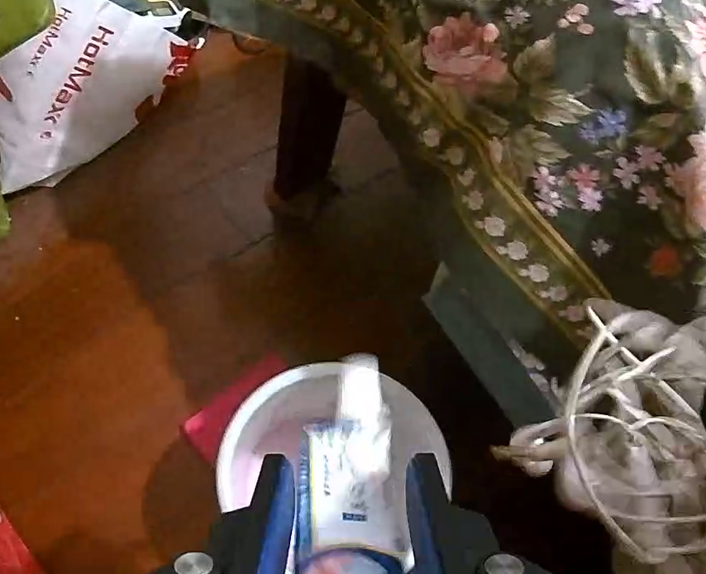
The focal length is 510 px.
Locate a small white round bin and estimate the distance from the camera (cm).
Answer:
(244, 439), 38.3 cm

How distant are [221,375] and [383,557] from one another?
1.650 ft

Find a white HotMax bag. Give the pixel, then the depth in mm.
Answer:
(81,83), 558 mm

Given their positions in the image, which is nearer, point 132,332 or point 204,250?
point 132,332

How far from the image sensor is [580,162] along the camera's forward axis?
234 millimetres

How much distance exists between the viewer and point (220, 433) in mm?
539

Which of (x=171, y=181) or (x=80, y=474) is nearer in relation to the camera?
(x=80, y=474)

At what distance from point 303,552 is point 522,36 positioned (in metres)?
0.251

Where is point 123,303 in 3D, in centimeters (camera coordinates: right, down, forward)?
(-28.3, 1.5, 58.4)

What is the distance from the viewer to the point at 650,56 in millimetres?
198

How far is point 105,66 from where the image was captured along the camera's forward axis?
569mm

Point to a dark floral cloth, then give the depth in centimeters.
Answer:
[602,59], 21.0 centimeters

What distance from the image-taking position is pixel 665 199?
21.8 centimetres

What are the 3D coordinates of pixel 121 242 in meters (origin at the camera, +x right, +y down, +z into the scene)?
(-0.301, -0.063, 0.615)

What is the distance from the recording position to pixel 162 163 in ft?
2.217

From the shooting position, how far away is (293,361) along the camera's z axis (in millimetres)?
593

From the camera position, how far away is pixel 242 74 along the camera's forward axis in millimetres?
772

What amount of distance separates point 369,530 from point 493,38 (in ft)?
0.809

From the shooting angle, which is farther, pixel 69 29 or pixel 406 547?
pixel 69 29

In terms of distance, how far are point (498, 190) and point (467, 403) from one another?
15.95 inches
